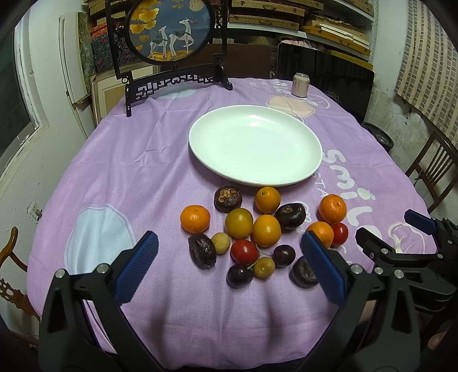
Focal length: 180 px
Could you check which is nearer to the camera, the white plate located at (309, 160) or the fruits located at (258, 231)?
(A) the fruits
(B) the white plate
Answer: (A) the fruits
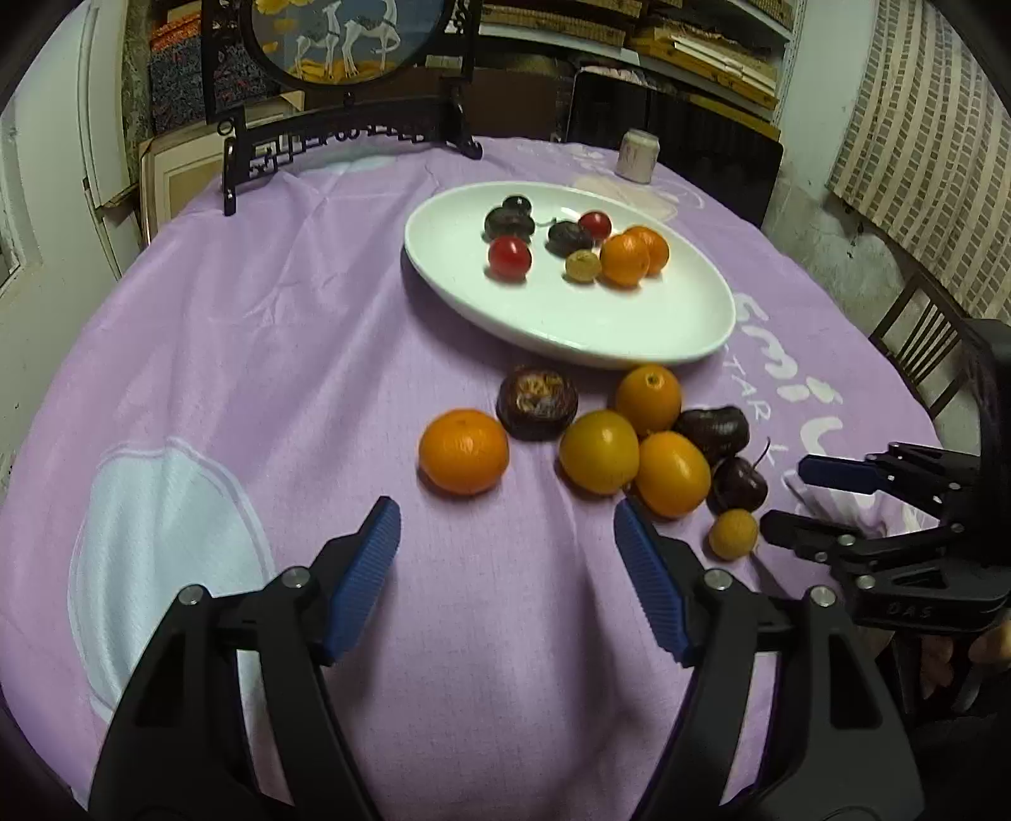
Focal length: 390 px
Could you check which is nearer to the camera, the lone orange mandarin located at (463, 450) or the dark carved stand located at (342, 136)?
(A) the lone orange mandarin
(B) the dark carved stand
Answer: (A) the lone orange mandarin
